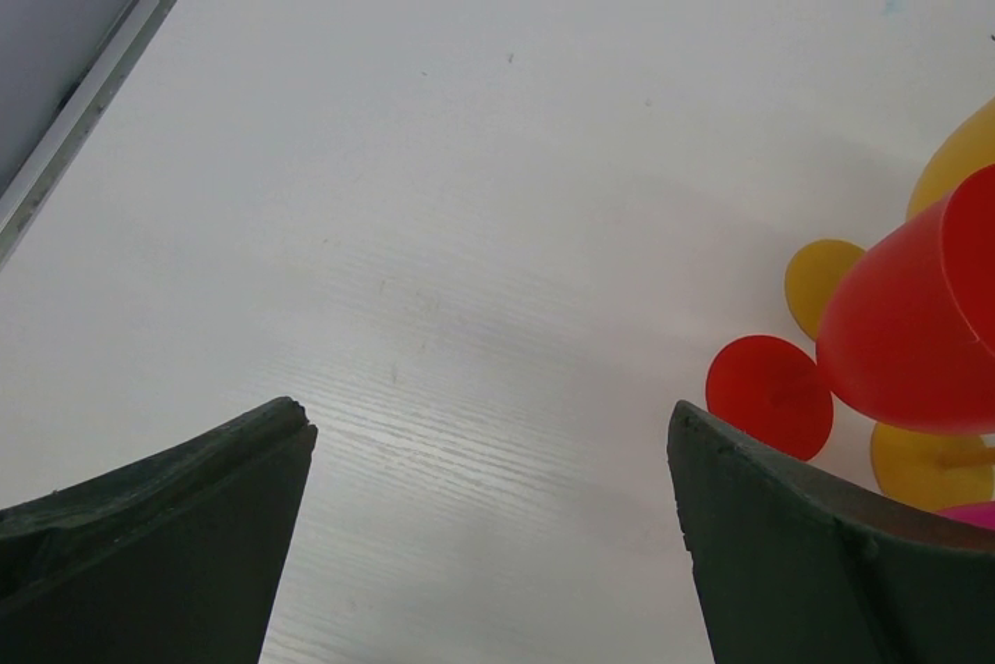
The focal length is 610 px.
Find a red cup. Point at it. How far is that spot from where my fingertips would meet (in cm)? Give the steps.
Where the fingertips would meet: pixel (485, 408), depth ≈ 14.9 cm
Red cup: pixel (953, 326), depth ≈ 17.1 cm
Forward = object depth - fingertip depth = 17.1 - 14.9 = 2.2 cm
Right of the fingertips ≈ 13.3 cm
Down from the fingertips ≈ -2.1 cm
Total distance = √(forward² + right² + down²) = √(2.2² + 13.3² + (-2.1)²) = 13.6 cm
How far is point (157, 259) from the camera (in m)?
0.305
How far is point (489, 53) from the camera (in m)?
0.373
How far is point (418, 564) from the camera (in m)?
0.281
